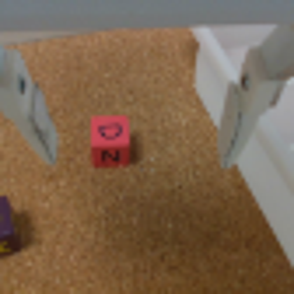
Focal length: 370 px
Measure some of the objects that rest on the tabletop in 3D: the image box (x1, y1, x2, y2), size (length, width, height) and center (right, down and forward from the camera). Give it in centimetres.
red letter cube: [91, 116, 130, 168], [3.6, 3.6, 3.6], [-3.5, -0.3, 35.5] cm

